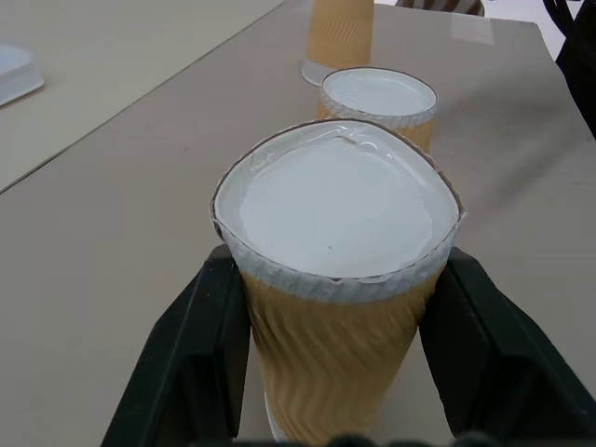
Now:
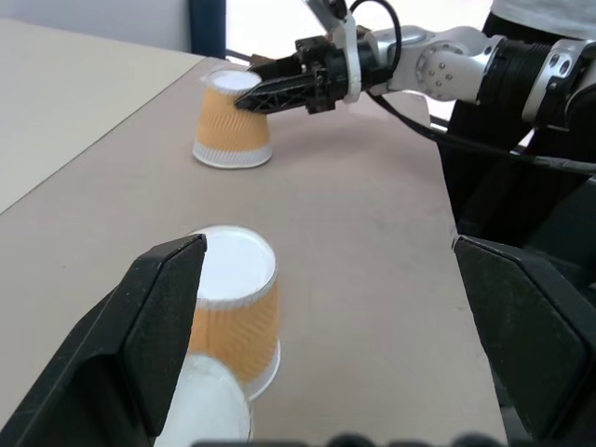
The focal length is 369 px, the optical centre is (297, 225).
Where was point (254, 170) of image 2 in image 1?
hidden
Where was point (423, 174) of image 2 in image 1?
[549, 91]
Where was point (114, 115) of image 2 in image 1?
[215, 37]
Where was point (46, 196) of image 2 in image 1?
[163, 96]
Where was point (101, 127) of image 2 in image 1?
[205, 46]
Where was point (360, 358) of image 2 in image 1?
[510, 244]
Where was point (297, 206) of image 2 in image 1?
hidden
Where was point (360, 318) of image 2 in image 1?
[502, 210]
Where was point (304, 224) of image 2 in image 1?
hidden
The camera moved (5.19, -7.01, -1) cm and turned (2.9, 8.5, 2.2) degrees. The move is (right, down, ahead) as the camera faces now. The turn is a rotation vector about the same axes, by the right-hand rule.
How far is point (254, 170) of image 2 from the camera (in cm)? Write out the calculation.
Same point in image 1: hidden, so can't triangulate
Depth by eye ≈ 39.7 cm
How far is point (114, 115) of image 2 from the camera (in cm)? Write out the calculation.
Same point in image 1: (215, 37)
Lens distortion: small
With the camera's turn undone = (215, 37) rotated by (-2.9, -8.5, -2.2) degrees = (151, 56)
Disparity in y = 56 - 115 = -59 px
Pixels from centre = 56 - 225 = -169 px
Depth = (focal length * move down - pixels from centre * move ahead) / disparity = (369 * (-7.01) - (-169) * (-1)) / (-59) = (-2586.69 - 169) / (-59) = -2755.69 / (-59) = 46.7 cm
